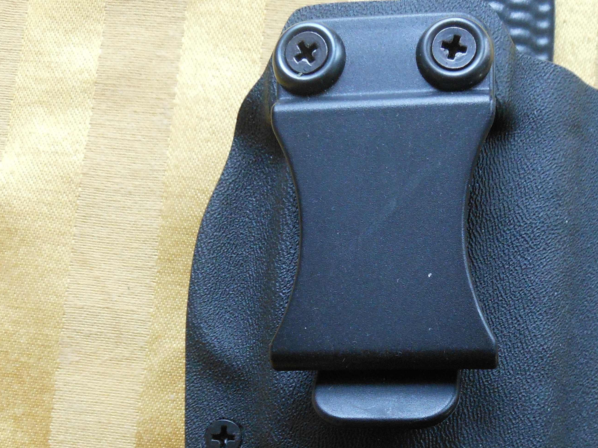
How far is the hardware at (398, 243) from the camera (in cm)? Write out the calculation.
Opposite edges: (385, 15), (382, 425)
Real size ≈ 7.4 cm
Size in pixels = sqrt((385 - 382)^2 + (425 - 15)^2) = 410 px
Focal length ≈ 760 px
Depth = focal length * real size / size in pixels = 760 * 7.4 / 410 = 13.7 cm
